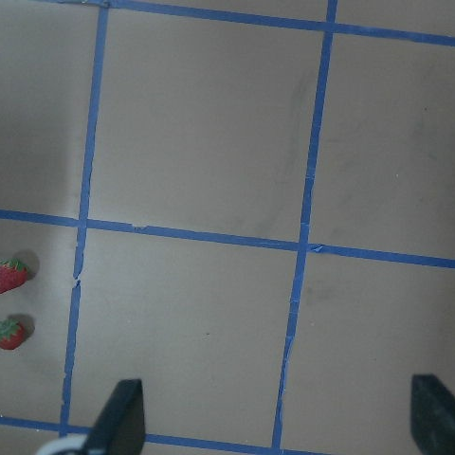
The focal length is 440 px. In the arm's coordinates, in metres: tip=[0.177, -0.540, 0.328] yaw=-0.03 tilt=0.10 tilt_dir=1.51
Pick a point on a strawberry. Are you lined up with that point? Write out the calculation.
Strawberry: pixel (10, 272)
Spot straight below the gripper: (255, 278)
Gap right in the image ≈ -0.256 m
Gap up in the image ≈ 0.016 m
Image right, in the arm's axes = (cos(yaw), sin(yaw)) = (cos(-0.03), sin(-0.03)) = (1.000, -0.030)
Image up, in the arm's axes = (-sin(yaw), cos(yaw)) = (0.030, 1.000)
Move = gap right × image right + gap up × image up = -0.256 × (1.000, -0.030) + 0.016 × (0.030, 1.000) = (-0.256, 0.024) m
Goal = tip + move = (0.177, -0.540) + (-0.256, 0.024) = (-0.079, -0.516) m
Distance to move = √((-0.256)² + 0.024²) = 0.257 m
Lined up (within 0.02 m)? 0.257 ≥ 0.02, so no
